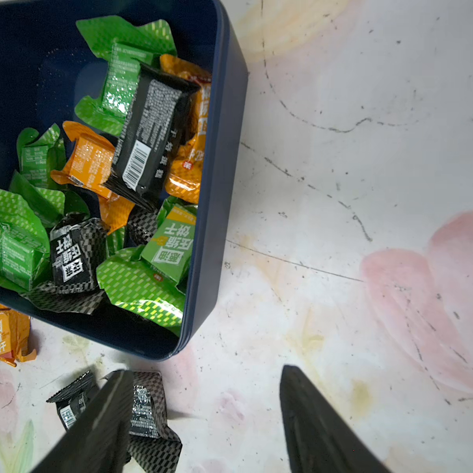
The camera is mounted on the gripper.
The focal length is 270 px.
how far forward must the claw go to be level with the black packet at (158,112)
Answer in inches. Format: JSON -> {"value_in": 4.2}
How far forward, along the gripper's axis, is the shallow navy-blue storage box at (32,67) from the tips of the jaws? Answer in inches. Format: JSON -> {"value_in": 7.6}
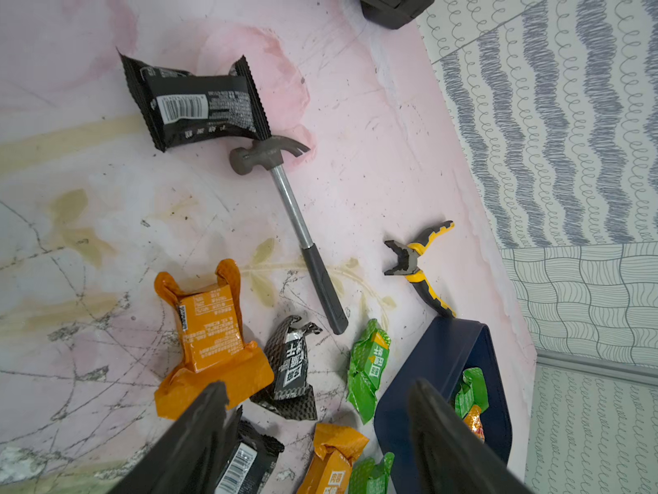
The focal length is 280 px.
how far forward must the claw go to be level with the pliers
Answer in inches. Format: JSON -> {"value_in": 8.7}
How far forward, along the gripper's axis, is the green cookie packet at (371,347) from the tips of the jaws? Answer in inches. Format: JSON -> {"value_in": 5.0}
